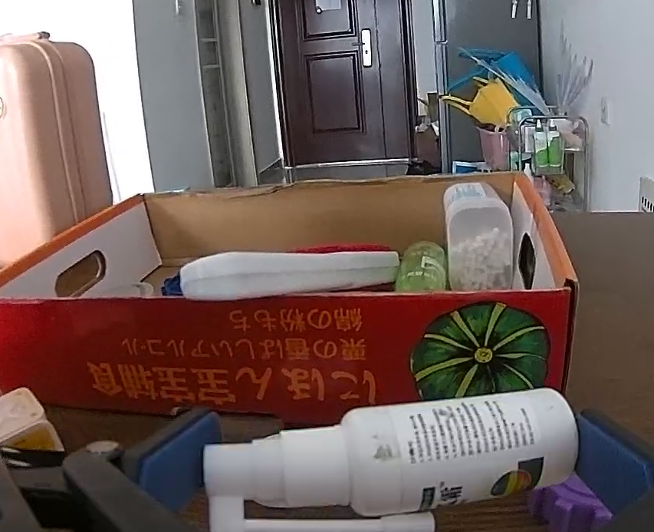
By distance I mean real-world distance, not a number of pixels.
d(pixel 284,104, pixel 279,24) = 70 centimetres
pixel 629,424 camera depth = 23 centimetres
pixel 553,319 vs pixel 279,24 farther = pixel 279,24
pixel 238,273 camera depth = 20 centimetres
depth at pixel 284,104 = 473 centimetres
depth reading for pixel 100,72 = 264 centimetres
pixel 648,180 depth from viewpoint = 125 centimetres
